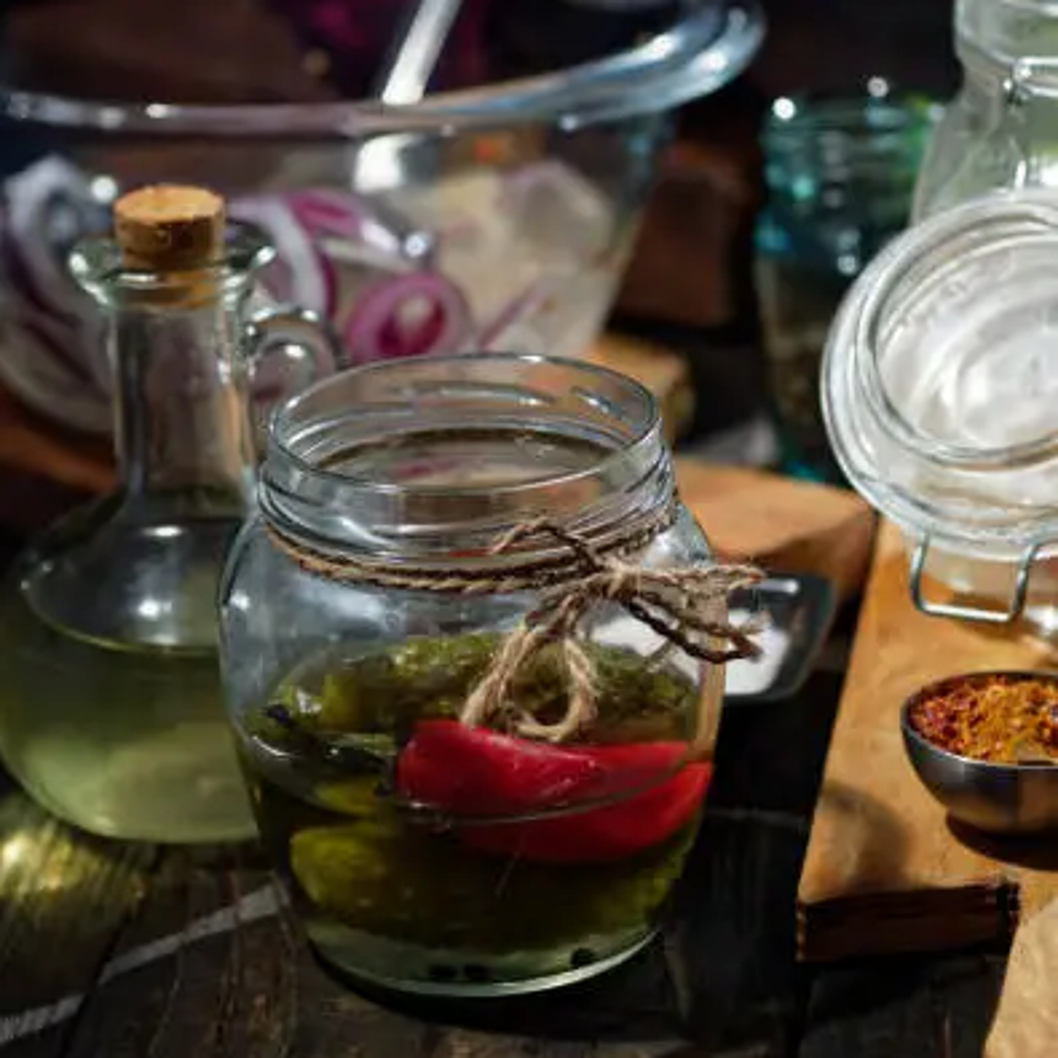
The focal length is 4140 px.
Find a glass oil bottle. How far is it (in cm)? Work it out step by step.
Position in the image: (145, 545)
Edges: (97, 828), (204, 191)
Size in pixels = sqrt((204 - 97)^2 + (828 - 191)^2) = 646 px
Physical size: about 15.2 cm
Distance from the camera = focal length * physical size / size in pixels = 4140 * 15.2 / 646 = 97.4 cm
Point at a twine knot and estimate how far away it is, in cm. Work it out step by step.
Position in the image: (590, 590)
Edges: (462, 708), (756, 569)
Size in pixels = sqrt((756 - 462)^2 + (708 - 569)^2) = 325 px
Physical size: about 6.8 cm
Distance from the camera = focal length * physical size / size in pixels = 4140 * 6.8 / 325 = 86.6 cm
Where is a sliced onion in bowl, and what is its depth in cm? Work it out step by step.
Position in the image: (408, 320)
Edges: (344, 330), (467, 306)
Size in pixels = sqrt((467 - 344)^2 + (330 - 306)^2) = 125 px
Physical size: about 3.4 cm
Distance from the camera = focal length * physical size / size in pixels = 4140 * 3.4 / 125 = 112.6 cm
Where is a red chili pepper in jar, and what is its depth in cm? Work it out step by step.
Position in the image: (550, 791)
Edges: (397, 775), (700, 807)
Size in pixels = sqrt((700 - 397)^2 + (807 - 775)^2) = 305 px
Physical size: about 6.4 cm
Distance from the camera = focal length * physical size / size in pixels = 4140 * 6.4 / 305 = 86.9 cm
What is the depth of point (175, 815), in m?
0.97
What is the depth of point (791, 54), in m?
1.26
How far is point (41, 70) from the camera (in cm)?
128.0
